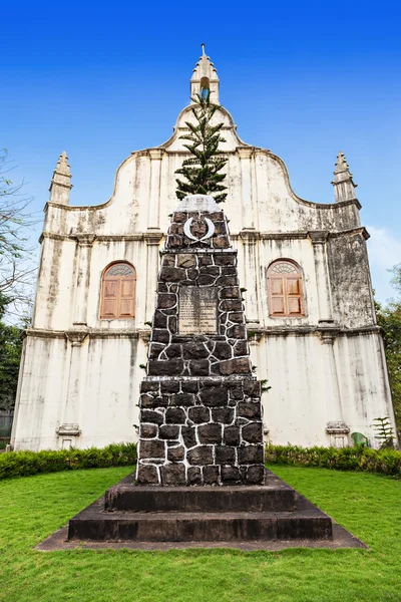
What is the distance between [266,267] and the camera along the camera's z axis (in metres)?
14.9

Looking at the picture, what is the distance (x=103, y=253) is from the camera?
15375 mm

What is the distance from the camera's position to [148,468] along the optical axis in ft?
17.6

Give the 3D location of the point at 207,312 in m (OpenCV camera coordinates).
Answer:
(0.10, 0.18, 6.25)

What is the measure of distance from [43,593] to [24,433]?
10.6m

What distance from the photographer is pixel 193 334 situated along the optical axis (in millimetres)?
6113

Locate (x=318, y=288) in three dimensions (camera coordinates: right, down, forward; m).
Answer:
(4.17, -0.44, 14.56)

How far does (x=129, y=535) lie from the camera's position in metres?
4.57

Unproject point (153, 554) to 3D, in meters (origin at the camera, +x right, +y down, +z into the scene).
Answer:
(-0.48, 2.58, 4.19)

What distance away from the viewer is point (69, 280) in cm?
1506

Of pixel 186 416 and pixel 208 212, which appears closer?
pixel 186 416

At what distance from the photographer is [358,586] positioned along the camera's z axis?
356 centimetres

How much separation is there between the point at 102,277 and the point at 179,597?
41.7 ft

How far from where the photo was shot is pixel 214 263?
6.61 meters

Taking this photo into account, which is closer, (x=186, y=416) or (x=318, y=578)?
(x=318, y=578)

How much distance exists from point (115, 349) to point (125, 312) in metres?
1.38

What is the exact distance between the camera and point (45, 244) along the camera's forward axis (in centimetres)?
1511

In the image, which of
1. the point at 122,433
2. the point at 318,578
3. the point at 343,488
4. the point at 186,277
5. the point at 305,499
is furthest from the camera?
the point at 122,433

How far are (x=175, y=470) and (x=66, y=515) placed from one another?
2.22m

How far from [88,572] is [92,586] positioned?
25 cm

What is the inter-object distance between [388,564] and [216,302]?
12.4 ft

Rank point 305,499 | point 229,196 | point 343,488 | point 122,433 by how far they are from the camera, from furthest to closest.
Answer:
point 229,196, point 122,433, point 343,488, point 305,499

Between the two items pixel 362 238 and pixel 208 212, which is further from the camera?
pixel 362 238
